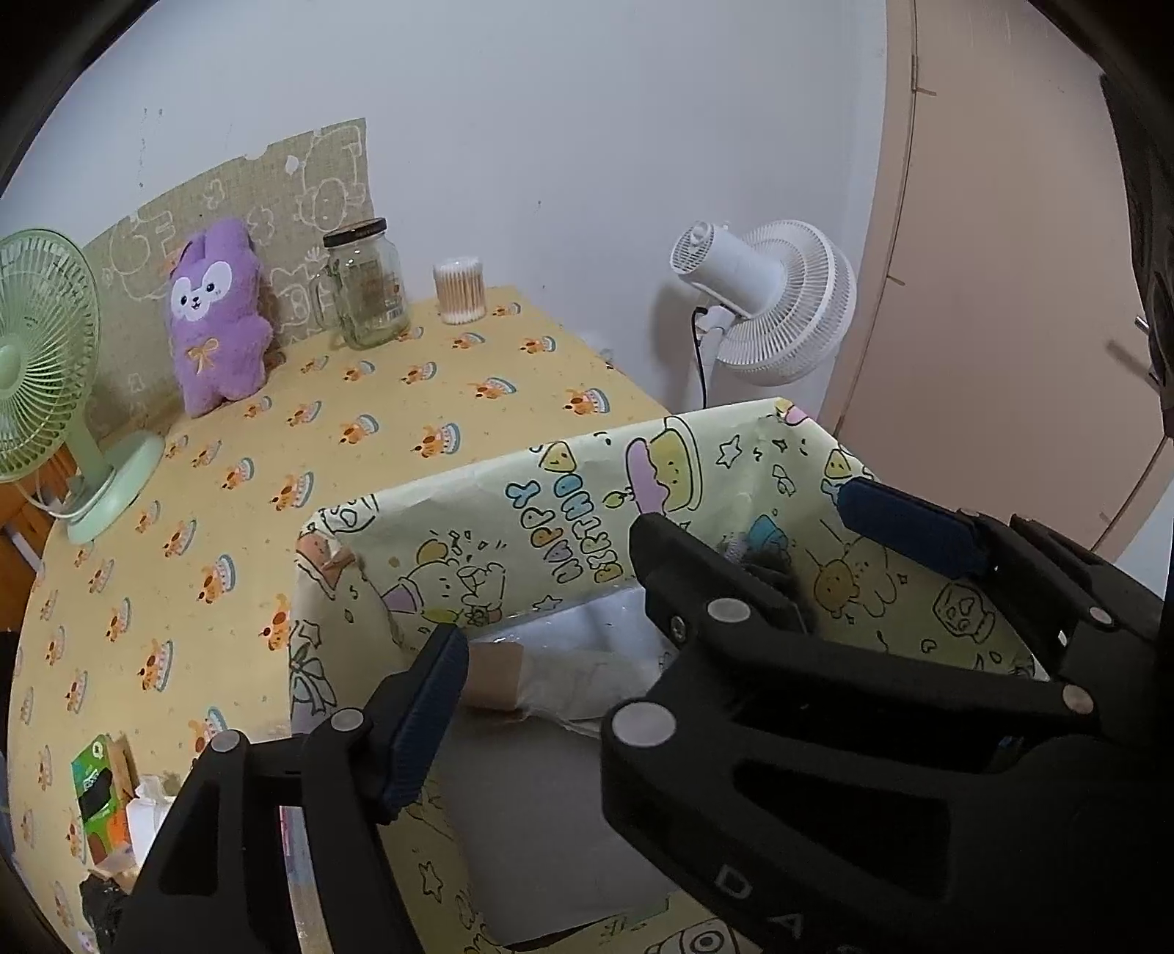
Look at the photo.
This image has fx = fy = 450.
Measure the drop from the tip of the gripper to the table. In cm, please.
roughly 6.6 centimetres
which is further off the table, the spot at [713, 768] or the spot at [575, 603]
the spot at [713, 768]
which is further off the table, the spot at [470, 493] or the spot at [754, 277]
the spot at [470, 493]
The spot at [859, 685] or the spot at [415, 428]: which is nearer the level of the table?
the spot at [415, 428]
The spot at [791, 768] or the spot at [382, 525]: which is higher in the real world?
the spot at [791, 768]
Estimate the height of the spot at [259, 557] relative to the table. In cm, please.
roughly 0.0 centimetres
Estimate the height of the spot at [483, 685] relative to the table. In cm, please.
roughly 2.0 centimetres
